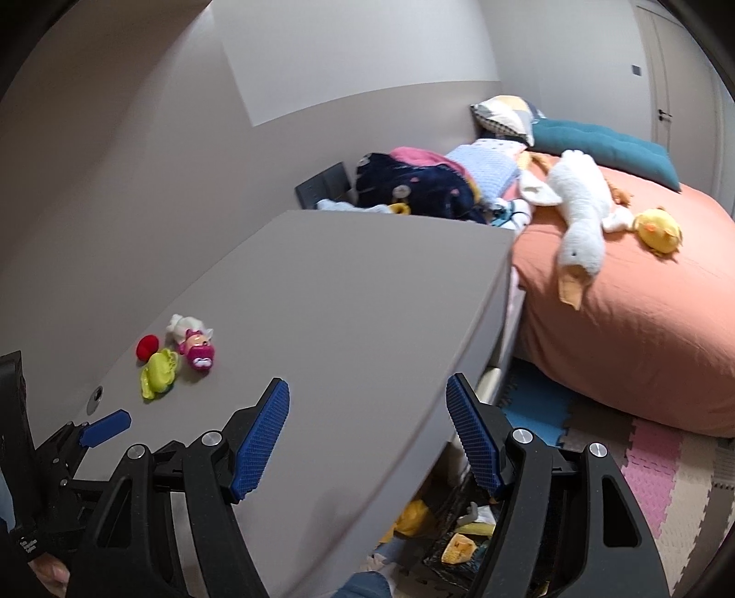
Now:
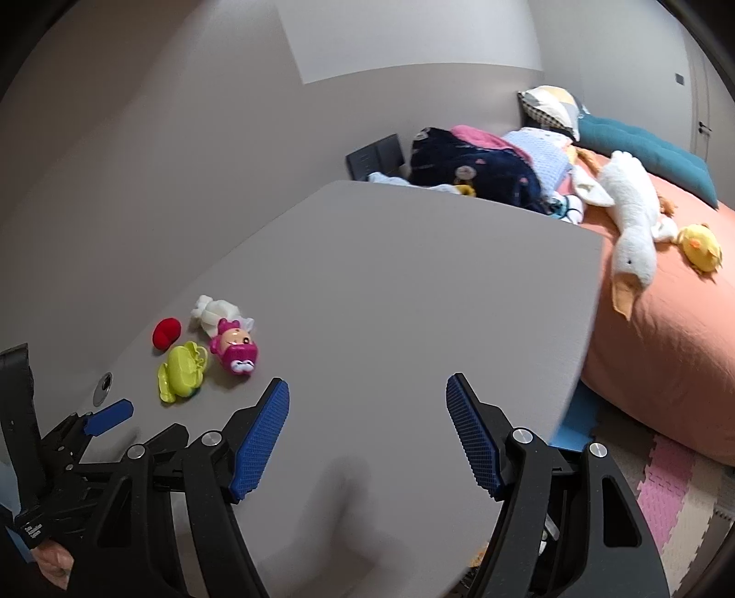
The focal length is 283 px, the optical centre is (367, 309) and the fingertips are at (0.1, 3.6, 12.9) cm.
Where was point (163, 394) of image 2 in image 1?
[145, 393]
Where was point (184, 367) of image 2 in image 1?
[161, 368]
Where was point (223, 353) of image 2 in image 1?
[188, 353]
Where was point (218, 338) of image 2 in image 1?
[185, 343]
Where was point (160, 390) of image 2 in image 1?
[142, 390]
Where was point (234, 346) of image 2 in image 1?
[195, 347]
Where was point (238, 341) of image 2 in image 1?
[199, 344]
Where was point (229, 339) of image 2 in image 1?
[192, 343]
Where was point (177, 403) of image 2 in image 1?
[155, 399]
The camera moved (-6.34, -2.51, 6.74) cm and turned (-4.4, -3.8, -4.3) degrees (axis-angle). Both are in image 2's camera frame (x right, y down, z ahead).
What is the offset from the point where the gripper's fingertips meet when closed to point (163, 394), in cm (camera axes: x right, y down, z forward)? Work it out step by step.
Same point in image 1: (145, 393)
Lens distortion: large, but it has little effect on this depth
Without the rotation = (145, 393) rotated by (4.4, 3.8, 4.3) degrees = (173, 351)
Parallax in y = 351 - 394 = -43 px
Pixels from centre = 351 - 309 = 42 px
Depth = (focal length * move down - pixels from centre * move ahead) / parallax = (283 * (-2.51) - 42 * 6.74) / (-43) = (-710.33 - 283.08) / (-43) = -993.41 / (-43) = 23.1 cm
Right of the camera: about -21.5 cm
Down from the camera: about 9.0 cm
From the fingertips = (right, down, depth) - fingertips = (-21.5, 9.0, 23.1) - (0.1, 3.6, 12.9) = (-21.6, 5.4, 10.2) cm
Between the fingers? no
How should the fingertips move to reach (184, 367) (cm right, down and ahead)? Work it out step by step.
Same point in image 1: (161, 368)
Lens distortion: large, but it has little effect on this depth
Without the rotation = (161, 368) rotated by (4.4, 3.8, 4.3) degrees = (188, 330)
Parallax in y = 330 - 367 = -37 px
Pixels from centre = 330 - 309 = 21 px
Depth = (focal length * move down - pixels from centre * move ahead) / parallax = (283 * (-2.51) - 21 * 6.74) / (-37) = (-710.33 - 141.54) / (-37) = -851.87 / (-37) = 23.0 cm
Right of the camera: about -17.8 cm
Down from the camera: about 5.6 cm
From the fingertips = (right, down, depth) - fingertips = (-17.8, 5.6, 23.0) - (0.1, 3.6, 12.9) = (-17.9, 2.0, 10.1) cm
Between the fingers? no
